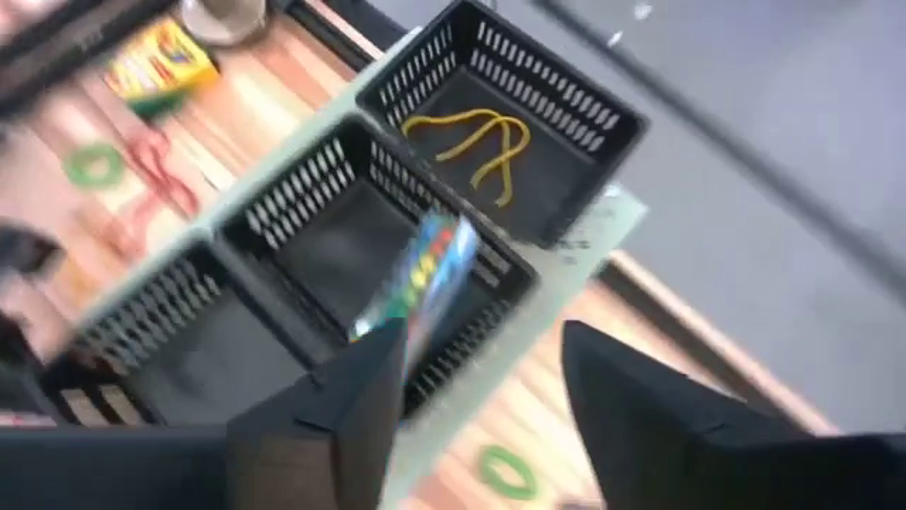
### Please say whether the crayon box at (423, 276) lies to the right of the robot's hand.
no

